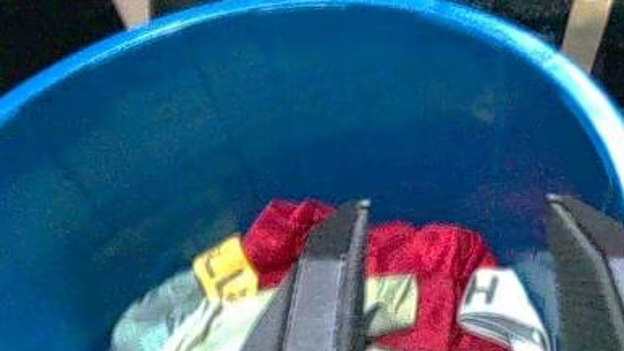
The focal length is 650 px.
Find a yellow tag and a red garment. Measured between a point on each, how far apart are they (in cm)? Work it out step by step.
Yellow tag: pixel (223, 272), depth ≈ 40.1 cm
Red garment: pixel (440, 254), depth ≈ 35.9 cm
Gap in the image plane ≈ 13.2 cm
Depth gap = 40.1 - 35.9 = 4.2 cm
Distance = √(gap in the image plane² + depth gap²) = √(13.2² + 4.2²) = 13.9 cm
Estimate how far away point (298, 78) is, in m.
0.36
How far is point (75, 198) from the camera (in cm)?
34.2
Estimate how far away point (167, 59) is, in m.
0.34
